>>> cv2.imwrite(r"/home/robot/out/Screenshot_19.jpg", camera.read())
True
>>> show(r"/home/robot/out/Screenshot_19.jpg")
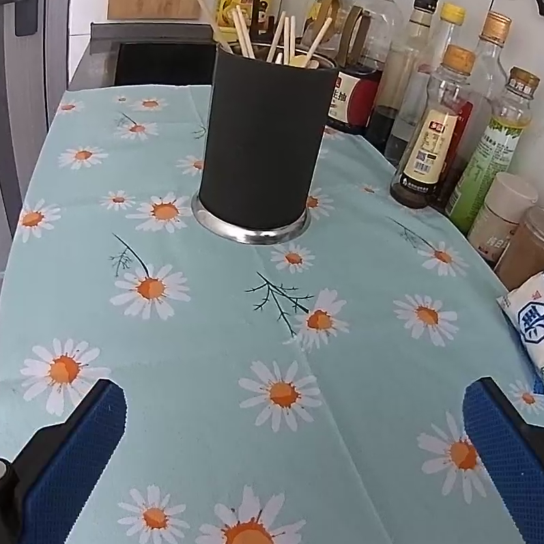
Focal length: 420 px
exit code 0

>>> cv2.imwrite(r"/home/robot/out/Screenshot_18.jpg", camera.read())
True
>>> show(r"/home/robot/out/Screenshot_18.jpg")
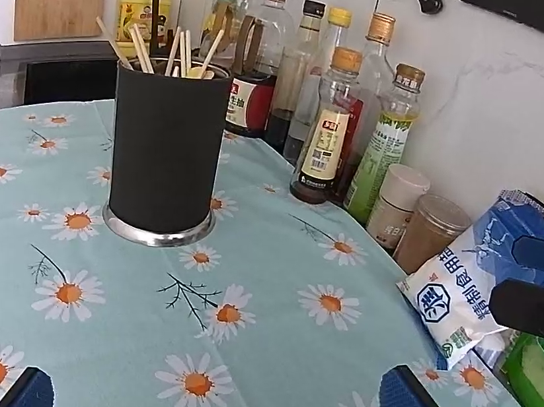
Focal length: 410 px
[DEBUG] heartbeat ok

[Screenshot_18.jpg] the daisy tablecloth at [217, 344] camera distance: 314 millimetres.
